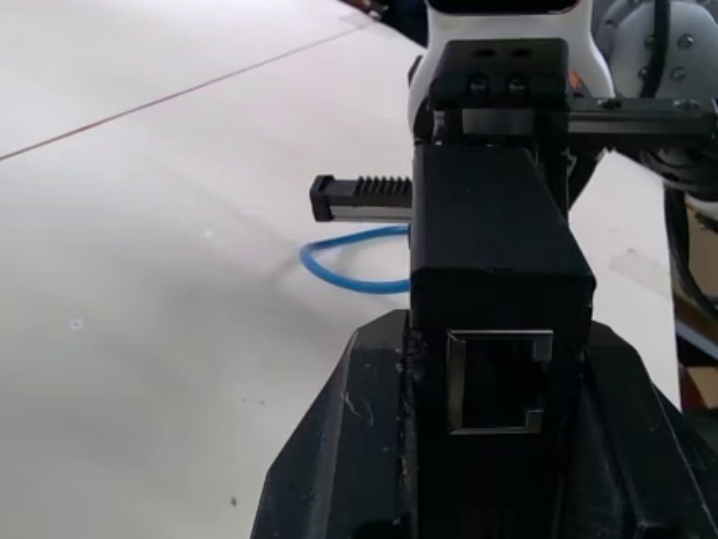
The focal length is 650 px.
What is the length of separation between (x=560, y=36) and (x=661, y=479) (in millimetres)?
137

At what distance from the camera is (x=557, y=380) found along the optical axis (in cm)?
7.2

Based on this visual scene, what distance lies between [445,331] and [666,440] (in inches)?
1.01

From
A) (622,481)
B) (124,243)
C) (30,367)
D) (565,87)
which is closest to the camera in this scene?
(622,481)

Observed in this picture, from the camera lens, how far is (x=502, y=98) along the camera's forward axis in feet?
0.482

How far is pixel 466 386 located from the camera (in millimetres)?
73

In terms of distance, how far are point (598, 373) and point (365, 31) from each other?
0.711 metres

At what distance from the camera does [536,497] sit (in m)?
0.076

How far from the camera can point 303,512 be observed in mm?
62

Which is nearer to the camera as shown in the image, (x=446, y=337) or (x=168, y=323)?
(x=446, y=337)

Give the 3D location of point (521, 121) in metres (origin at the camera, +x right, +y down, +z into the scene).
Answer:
(0.037, -0.034, 0.146)

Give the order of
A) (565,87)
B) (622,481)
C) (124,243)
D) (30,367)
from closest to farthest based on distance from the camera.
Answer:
(622,481)
(565,87)
(30,367)
(124,243)

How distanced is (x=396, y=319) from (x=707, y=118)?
0.379ft

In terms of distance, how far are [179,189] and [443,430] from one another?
1.034ft

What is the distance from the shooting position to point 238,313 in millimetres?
305

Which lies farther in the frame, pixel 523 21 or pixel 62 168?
pixel 62 168

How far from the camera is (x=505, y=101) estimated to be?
0.482 ft

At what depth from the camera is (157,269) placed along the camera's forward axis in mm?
311

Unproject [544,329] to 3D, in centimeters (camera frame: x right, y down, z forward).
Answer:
(2.1, 0.7, 7.1)

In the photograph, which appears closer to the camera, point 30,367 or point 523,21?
point 523,21

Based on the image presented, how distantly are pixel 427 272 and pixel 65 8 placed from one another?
1.635 feet

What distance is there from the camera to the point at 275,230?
0.366 m

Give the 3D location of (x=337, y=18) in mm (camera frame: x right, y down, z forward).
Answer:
(-23, -276, 719)
